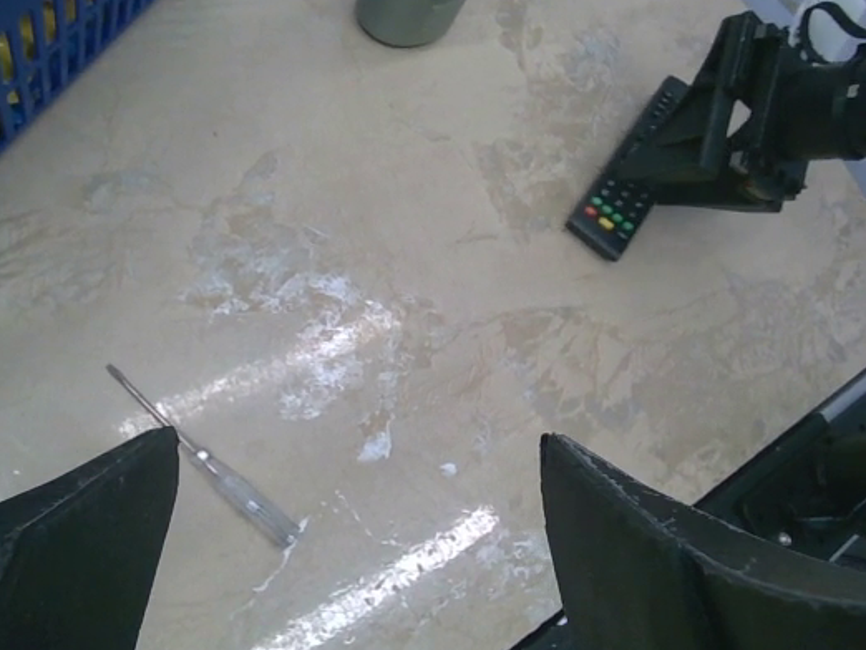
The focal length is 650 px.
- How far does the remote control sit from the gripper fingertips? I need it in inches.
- 15.3 inches.
